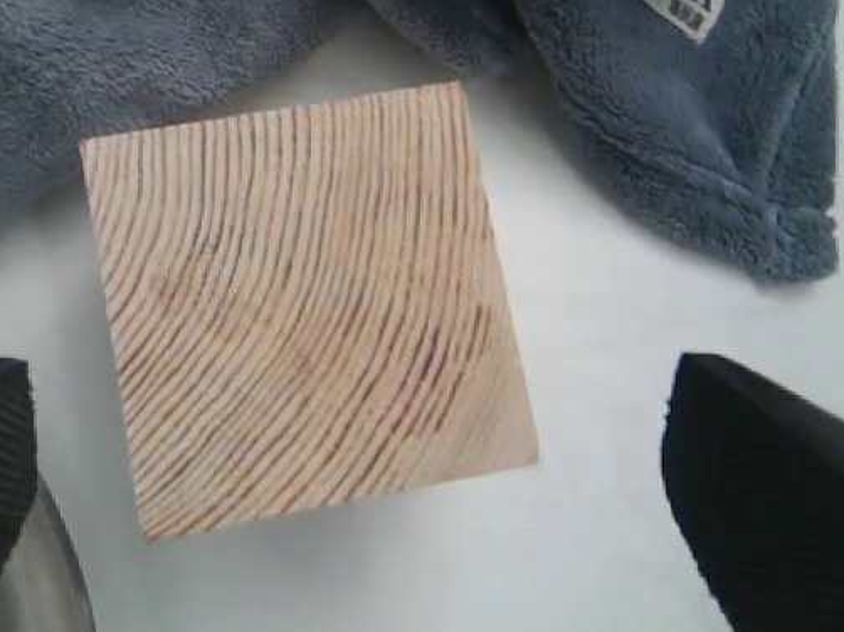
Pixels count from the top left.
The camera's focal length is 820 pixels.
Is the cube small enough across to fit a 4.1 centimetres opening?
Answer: no
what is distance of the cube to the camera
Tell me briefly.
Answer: The camera is 16.2 centimetres from the cube.
